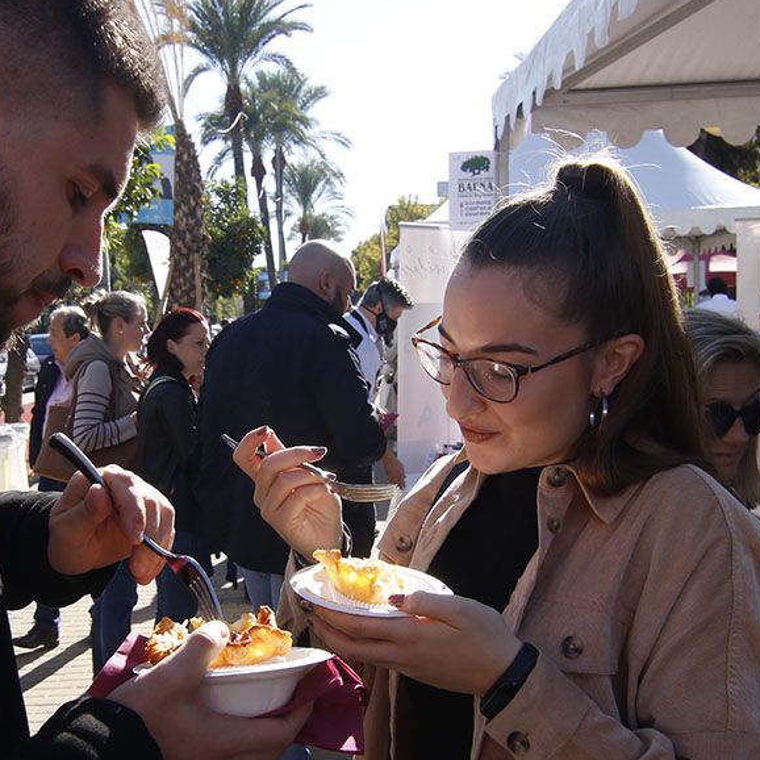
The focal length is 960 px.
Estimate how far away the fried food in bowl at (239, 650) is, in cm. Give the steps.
Opposite edges: (144, 652), (289, 633)
Real size ≈ 25.8 cm
Apparent size = √((289 - 144)² + (652 - 633)²) = 146 px
Depth = focal length · real size / apparent size = 960 · 25.8 / 146 = 169.6 cm
